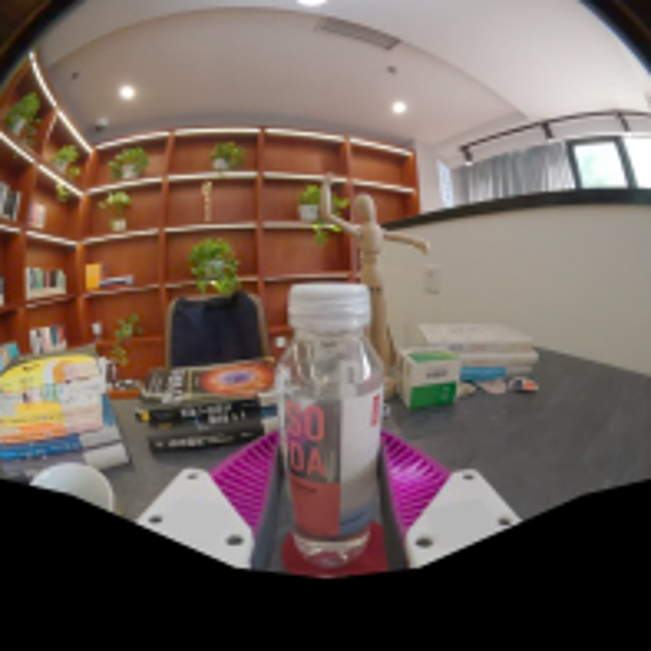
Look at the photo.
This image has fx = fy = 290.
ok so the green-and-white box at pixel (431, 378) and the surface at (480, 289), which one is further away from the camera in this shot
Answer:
the surface at (480, 289)
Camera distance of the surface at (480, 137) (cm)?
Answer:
206.2 centimetres
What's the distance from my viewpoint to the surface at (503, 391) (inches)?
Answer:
17.1 inches
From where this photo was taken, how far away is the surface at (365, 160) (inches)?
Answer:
100.0 inches
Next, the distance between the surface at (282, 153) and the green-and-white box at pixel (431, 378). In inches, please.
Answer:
99.8 inches
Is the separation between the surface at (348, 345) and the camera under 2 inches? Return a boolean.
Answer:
false
